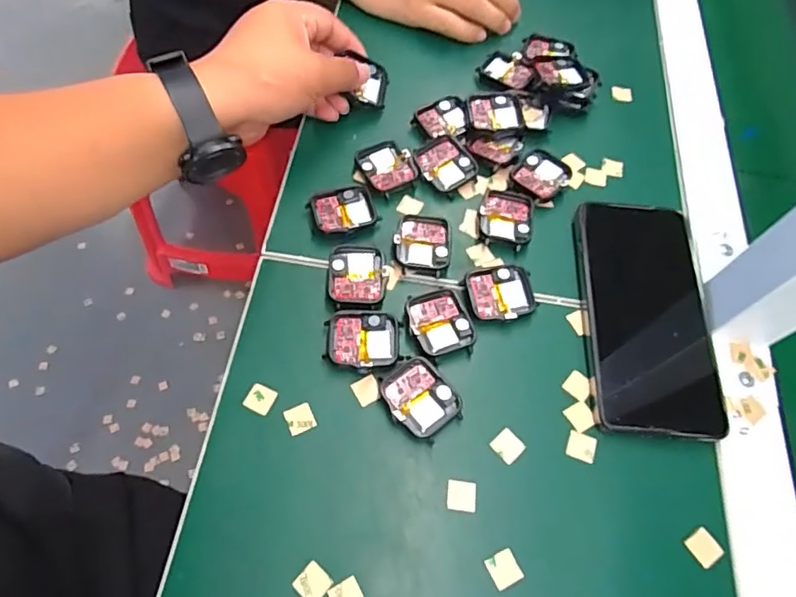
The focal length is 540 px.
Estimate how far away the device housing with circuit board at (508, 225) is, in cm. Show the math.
Opposite edges: (515, 193), (515, 251)
True size ~ 4.1 cm
Apparent size = 251 - 193 = 58 px
Depth = focal length * true size / apparent size = 540 * 4.1 / 58 = 38.2 cm
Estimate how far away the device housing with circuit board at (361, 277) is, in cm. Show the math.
Opposite edges: (357, 245), (357, 308)
True size ~ 4.1 cm
Apparent size = 308 - 245 = 63 px
Depth = focal length * true size / apparent size = 540 * 4.1 / 63 = 35.1 cm
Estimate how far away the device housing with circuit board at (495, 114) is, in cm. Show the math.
Opposite edges: (467, 112), (520, 112)
True size ~ 4.1 cm
Apparent size = 520 - 467 = 53 px
Depth = focal length * true size / apparent size = 540 * 4.1 / 53 = 41.8 cm
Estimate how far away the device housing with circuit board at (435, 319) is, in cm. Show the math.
Opposite edges: (430, 292), (448, 353)
True size ~ 4.1 cm
Apparent size = sqrt((448 - 430)**2 + (353 - 292)**2) = 64 px
Depth = focal length * true size / apparent size = 540 * 4.1 / 64 = 34.6 cm
